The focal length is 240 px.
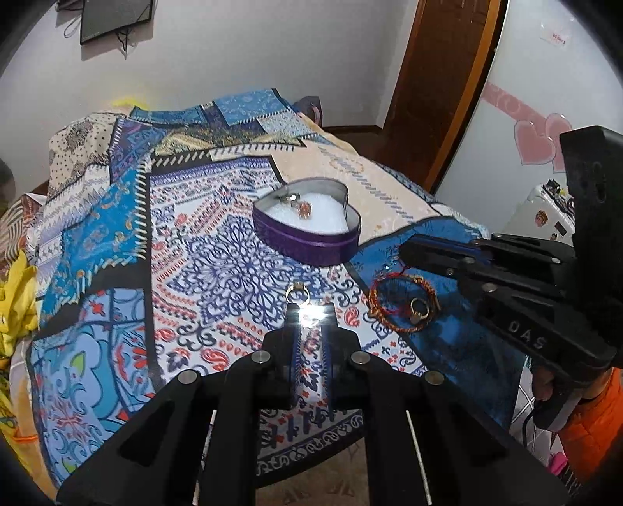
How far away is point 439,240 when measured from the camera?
0.148 meters

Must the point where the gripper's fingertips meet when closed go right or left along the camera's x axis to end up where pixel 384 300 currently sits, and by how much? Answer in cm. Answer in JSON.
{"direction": "right", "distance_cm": 6.0}

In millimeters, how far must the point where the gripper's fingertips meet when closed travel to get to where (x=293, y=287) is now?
65

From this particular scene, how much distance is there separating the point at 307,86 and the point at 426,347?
1.741 metres

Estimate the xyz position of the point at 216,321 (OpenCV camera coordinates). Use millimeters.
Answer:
(-65, 48, 148)

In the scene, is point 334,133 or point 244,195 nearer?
point 244,195

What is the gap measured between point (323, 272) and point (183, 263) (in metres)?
0.125

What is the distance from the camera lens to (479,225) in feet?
0.962

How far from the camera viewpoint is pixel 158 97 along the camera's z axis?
35.73 inches

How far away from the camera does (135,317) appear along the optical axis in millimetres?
129

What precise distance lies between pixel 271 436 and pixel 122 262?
6.94 inches

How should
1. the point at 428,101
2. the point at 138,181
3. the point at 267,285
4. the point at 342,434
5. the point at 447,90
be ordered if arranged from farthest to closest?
the point at 428,101 → the point at 447,90 → the point at 138,181 → the point at 267,285 → the point at 342,434

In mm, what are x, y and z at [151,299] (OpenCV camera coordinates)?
(-121, 36, 148)

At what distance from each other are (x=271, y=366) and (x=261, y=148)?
1.031ft

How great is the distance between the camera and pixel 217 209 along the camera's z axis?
0.242m

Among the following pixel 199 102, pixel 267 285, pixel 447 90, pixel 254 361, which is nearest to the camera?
pixel 254 361

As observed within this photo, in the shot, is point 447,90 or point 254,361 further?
point 447,90

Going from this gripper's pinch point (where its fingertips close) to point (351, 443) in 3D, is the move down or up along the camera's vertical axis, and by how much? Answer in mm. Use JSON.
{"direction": "down", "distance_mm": 77}

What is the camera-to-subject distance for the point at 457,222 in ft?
0.956

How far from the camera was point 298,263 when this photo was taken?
212 millimetres

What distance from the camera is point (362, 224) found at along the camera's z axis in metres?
0.254

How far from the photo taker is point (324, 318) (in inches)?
4.28

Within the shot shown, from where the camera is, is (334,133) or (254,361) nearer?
(254,361)

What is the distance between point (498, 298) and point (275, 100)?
79.1 centimetres

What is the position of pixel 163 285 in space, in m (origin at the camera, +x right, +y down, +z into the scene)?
(-0.119, 0.027, 0.164)

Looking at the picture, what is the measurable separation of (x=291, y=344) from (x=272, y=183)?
0.794ft

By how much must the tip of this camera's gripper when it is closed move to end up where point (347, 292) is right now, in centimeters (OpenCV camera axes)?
(2.9, -0.1, 6.4)
